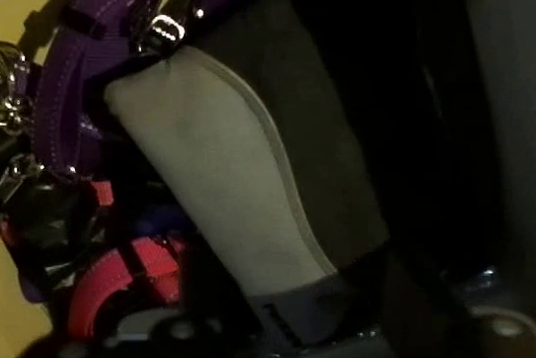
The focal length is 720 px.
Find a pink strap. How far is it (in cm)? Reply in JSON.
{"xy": [108, 278], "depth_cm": 41.9}
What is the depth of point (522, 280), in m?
0.390
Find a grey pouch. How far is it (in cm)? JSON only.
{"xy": [230, 117], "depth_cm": 34.9}
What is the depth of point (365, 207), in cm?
38.0
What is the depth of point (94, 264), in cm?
42.1
